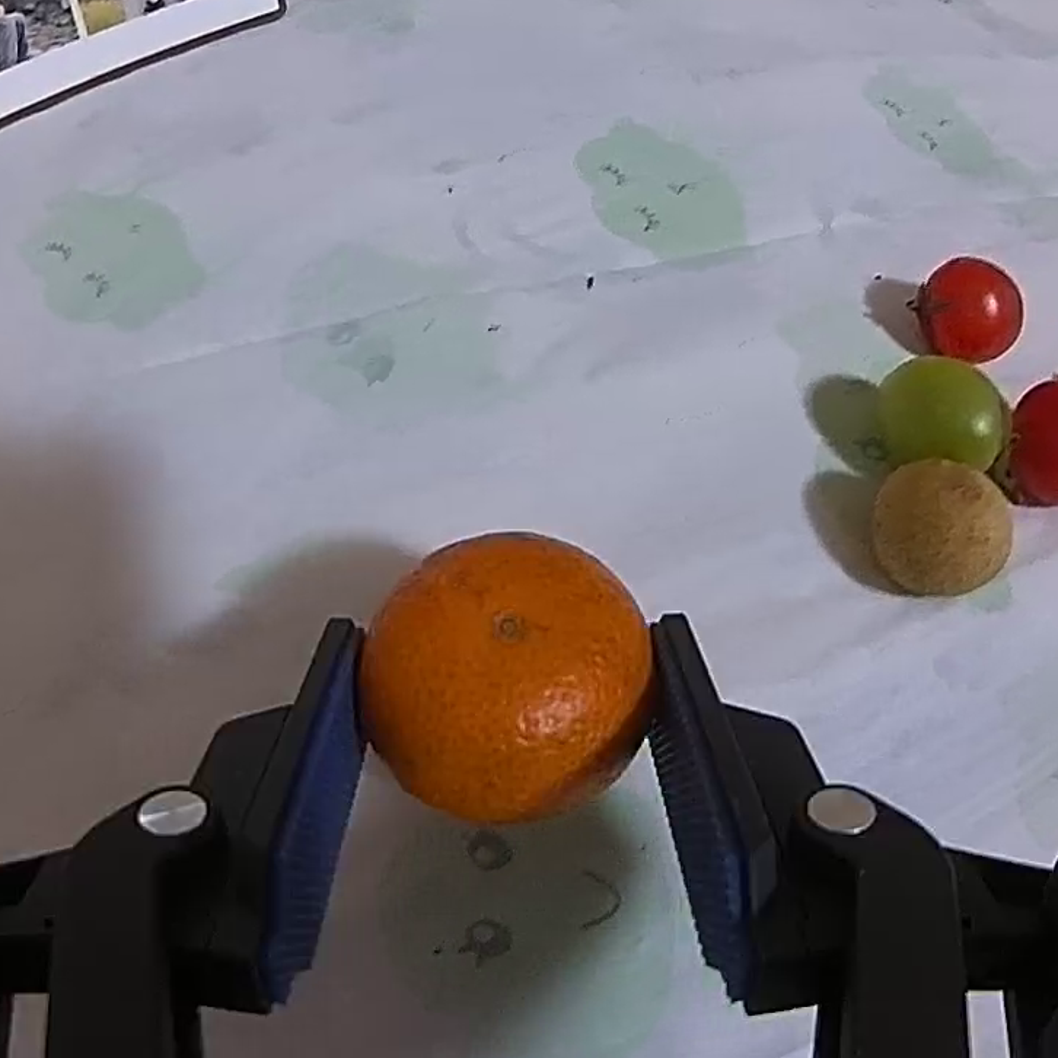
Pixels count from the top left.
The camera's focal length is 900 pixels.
Someone named the side of the large orange at x=503, y=657 that the red tomato at x=972, y=315 is on and got it right. Which side did they name, right or left?
a) left
b) right
b) right
In a mirror-image copy of this photo, is the red tomato at x=972, y=315 to the right or left of the large orange at x=503, y=657?
a) left
b) right
a) left
Is the claim 'the red tomato at x=972, y=315 is nearer the camera than the large orange at x=503, y=657' true?
a) no
b) yes
a) no
Reading the image from its top edge downward, does the red tomato at x=972, y=315 come before the large orange at x=503, y=657?
a) yes
b) no
a) yes
